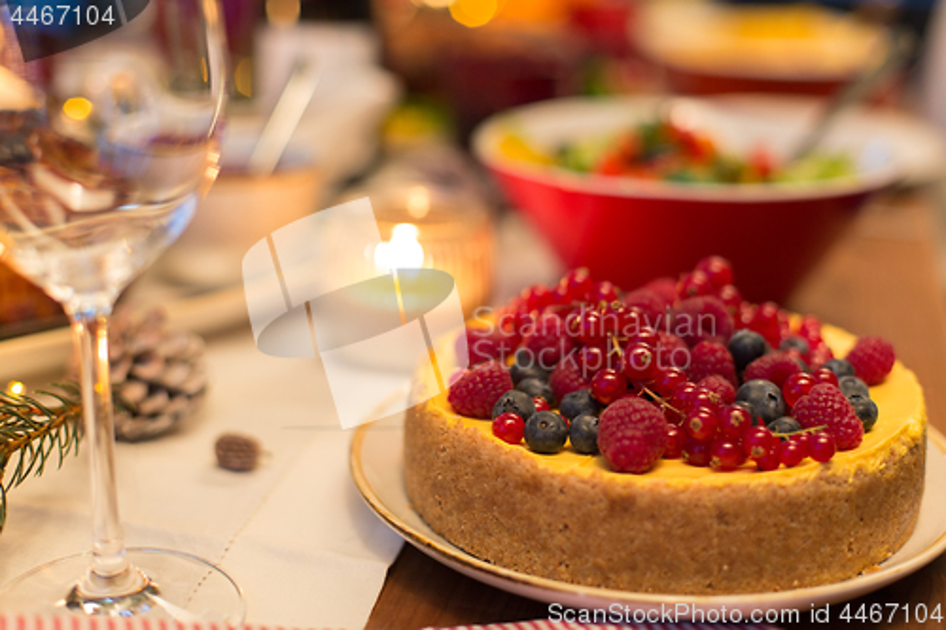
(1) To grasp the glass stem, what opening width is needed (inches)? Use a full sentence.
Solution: The estimated width of the glass stem is 0.3 inches.
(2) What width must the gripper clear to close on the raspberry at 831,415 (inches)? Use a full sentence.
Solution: From the image, the width of the raspberry at 831,415 is estimated at 0.7 inches.
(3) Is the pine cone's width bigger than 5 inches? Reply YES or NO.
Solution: NO
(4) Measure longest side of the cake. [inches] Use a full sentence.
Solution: The overall length of the cake works out to 7.6 inches.
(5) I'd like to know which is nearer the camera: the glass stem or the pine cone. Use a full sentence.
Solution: Of the glass stem and the pine cone, nearest the camera position is the glass stem.
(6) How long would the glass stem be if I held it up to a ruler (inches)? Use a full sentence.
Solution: The maximum extent of the glass stem is roughly 4.2 inches.
